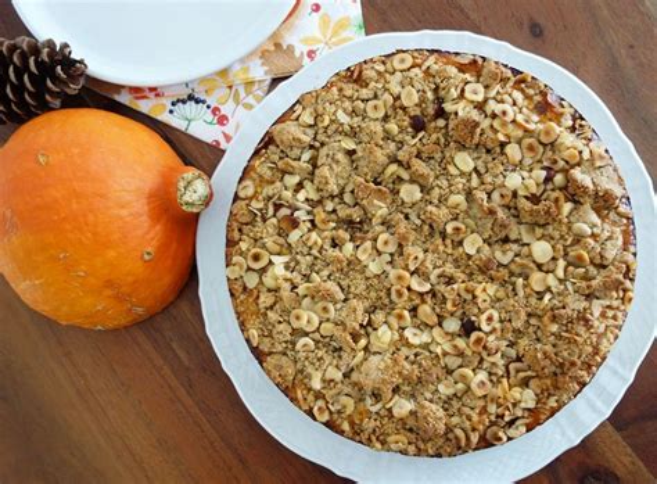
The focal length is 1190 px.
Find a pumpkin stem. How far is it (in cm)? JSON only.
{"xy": [193, 192], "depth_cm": 79.6}
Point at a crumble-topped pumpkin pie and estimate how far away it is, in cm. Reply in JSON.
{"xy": [431, 254], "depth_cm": 75.9}
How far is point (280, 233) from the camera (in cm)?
77.1
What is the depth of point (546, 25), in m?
0.866
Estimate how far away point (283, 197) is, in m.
0.768
